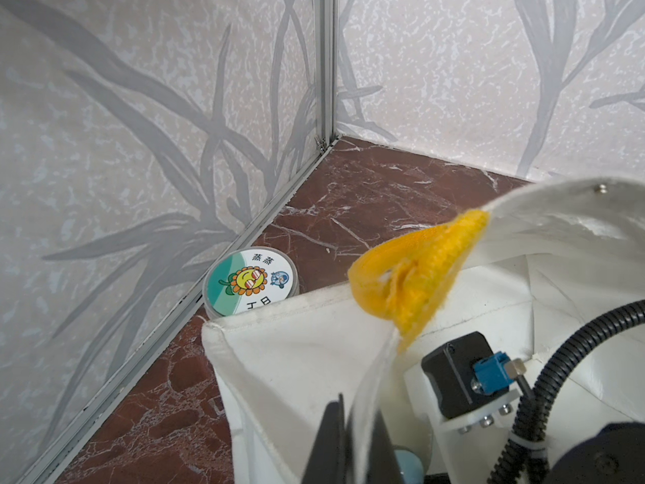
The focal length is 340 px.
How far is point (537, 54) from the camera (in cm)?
53.1
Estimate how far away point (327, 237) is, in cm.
47.6
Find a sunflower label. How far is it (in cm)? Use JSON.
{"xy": [252, 278], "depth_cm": 30.7}
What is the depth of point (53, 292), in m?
0.297
